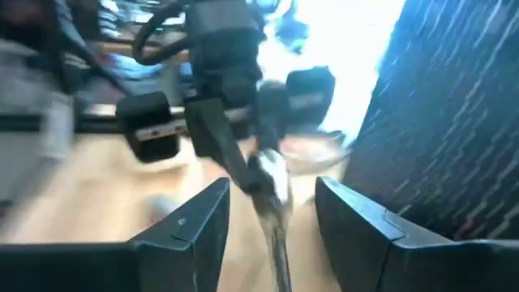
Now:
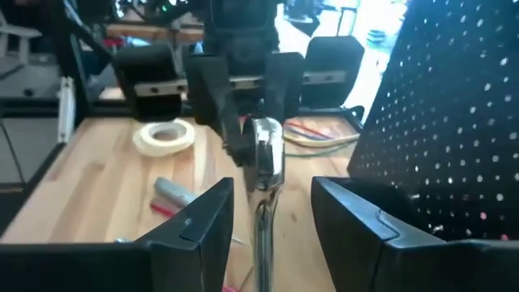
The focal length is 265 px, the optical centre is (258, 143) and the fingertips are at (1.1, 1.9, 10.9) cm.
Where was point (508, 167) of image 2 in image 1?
[488, 178]
